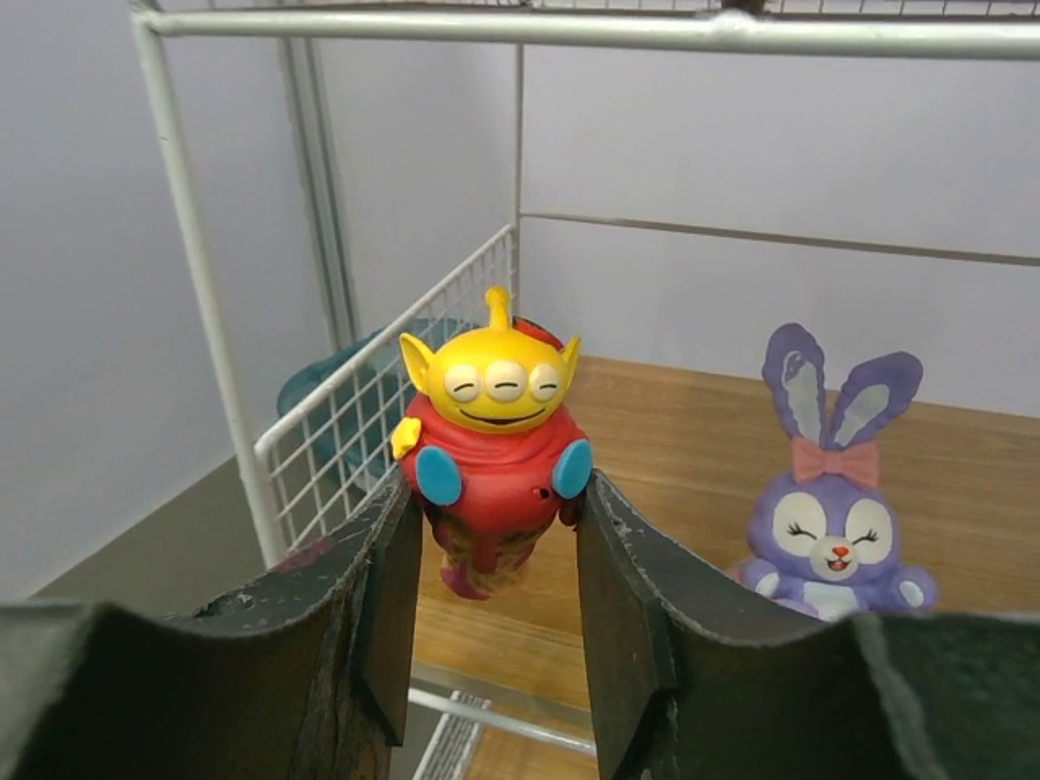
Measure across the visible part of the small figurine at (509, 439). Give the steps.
Physical span ≈ 3.8 cm
Edge pixels: (394, 452), (583, 432)
Apparent span = sqrt((583 - 394)^2 + (452 - 432)^2) = 190 px
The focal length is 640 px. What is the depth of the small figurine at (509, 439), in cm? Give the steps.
Depth = focal length * physical span / apparent span = 640 * 3.8 / 190 = 12.8 cm
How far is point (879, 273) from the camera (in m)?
0.536
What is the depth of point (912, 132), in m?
0.471
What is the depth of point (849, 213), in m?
0.524
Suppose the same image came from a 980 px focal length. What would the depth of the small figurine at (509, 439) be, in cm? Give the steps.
Depth = focal length * physical span / apparent span = 980 * 3.8 / 190 = 19.6 cm
